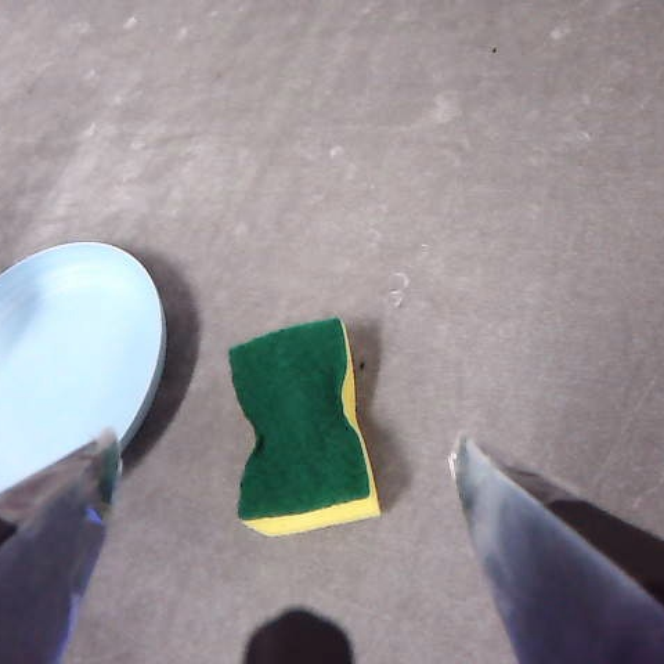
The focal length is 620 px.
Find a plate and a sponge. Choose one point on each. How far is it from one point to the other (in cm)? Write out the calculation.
Plate: at (28, 372), depth: about 43.5 cm
Sponge: at (299, 423), depth: about 30.7 cm
Gap in the image plane: about 18.7 cm
Depth gap = 43.5 - 30.7 = 12.8 cm
Total distance = sqrt(gap in the image plane^2 + depth gap^2) = sqrt(18.7^2 + 12.8^2) = 22.7 cm
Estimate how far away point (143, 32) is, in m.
0.607
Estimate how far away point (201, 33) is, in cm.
56.8
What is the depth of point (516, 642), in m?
0.107
